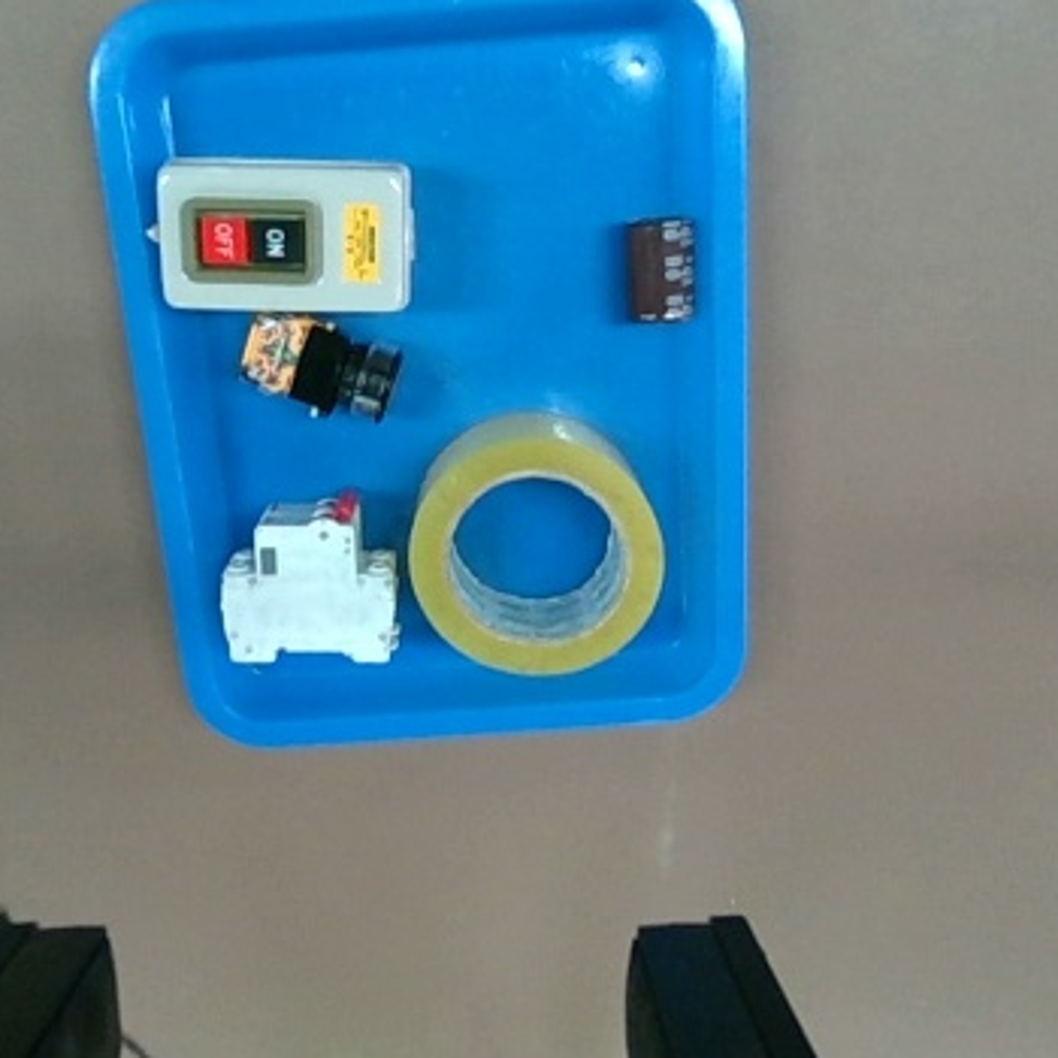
By true physical size, the smaller of the tape and the blue tray at (x=563, y=104) is the tape.
The way the blue tray at (x=563, y=104) must go, vertically in the frame, to land at the tape is down.
